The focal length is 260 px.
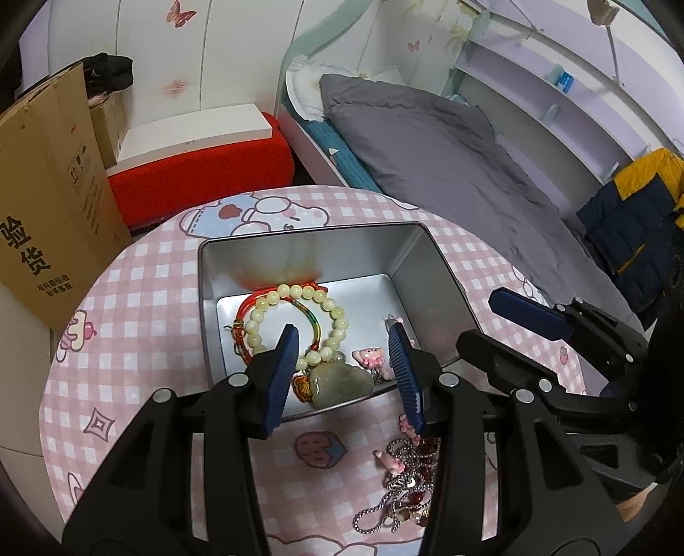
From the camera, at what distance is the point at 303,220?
0.758 ft

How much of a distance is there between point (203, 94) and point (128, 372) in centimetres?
120.5

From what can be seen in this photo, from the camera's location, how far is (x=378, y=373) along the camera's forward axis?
17.0 cm

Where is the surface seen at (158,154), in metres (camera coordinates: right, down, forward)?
(-0.666, -0.392, 0.718)

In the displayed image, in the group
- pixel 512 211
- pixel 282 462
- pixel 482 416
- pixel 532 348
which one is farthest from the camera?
pixel 512 211

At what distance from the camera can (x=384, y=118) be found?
909 mm

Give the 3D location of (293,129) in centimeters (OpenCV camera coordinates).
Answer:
(-21.7, -57.0, 101.1)

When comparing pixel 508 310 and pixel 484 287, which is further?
pixel 484 287

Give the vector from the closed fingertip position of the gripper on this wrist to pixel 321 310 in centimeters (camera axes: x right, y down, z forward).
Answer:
(-1.6, -0.1, 5.7)

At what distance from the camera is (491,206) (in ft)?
2.470

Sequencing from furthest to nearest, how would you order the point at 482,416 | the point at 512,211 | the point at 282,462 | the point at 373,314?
the point at 512,211 > the point at 373,314 > the point at 282,462 > the point at 482,416

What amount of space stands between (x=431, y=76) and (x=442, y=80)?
11.1cm

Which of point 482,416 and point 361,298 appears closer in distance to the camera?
point 482,416

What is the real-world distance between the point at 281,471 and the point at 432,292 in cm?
15.3

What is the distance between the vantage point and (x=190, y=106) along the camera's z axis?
2.879 ft

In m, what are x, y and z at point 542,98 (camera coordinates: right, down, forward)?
(1.083, -0.904, 0.920)

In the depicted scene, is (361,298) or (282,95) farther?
(282,95)

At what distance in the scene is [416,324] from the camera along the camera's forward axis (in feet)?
0.630

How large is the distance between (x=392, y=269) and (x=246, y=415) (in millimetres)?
168

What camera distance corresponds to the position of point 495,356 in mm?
99

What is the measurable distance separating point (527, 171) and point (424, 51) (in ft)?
3.050

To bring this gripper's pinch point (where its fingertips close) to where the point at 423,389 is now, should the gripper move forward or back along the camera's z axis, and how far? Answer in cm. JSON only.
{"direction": "back", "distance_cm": 5.7}

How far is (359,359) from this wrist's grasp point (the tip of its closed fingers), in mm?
55

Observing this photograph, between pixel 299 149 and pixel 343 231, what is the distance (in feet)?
3.213

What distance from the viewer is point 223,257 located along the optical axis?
0.136 metres

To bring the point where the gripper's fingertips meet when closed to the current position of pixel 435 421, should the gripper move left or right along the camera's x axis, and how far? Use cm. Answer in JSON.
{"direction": "right", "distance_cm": 2.6}

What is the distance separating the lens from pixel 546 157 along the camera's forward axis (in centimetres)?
106.4
